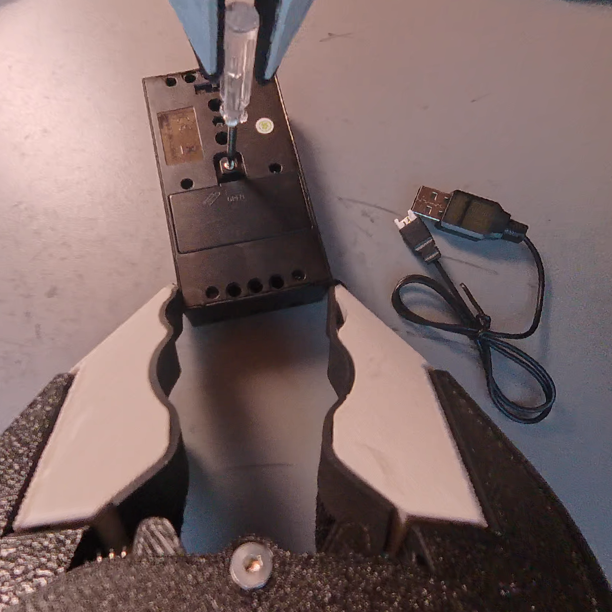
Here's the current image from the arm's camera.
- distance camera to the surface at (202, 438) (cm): 14.0
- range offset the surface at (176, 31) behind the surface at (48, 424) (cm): 12.5
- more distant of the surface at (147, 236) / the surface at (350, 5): surface at (350, 5)
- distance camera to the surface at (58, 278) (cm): 15.0
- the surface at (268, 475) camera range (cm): 14.0
